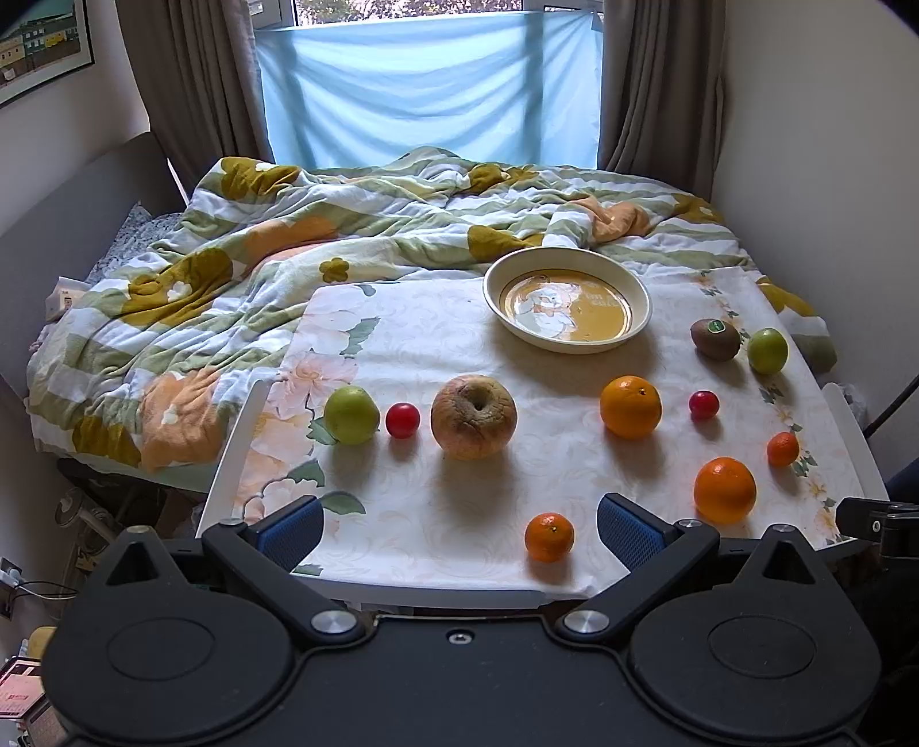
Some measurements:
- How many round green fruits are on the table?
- There are two round green fruits on the table.
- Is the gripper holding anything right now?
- No, the gripper is open and isn't holding anything.
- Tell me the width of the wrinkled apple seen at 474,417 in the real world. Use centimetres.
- 6.8 cm.
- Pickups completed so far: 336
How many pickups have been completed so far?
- 336 pickups
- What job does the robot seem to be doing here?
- Probably putting fruit into a bowl
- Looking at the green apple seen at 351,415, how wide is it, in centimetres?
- 4.7 cm.
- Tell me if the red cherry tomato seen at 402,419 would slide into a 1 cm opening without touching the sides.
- No.
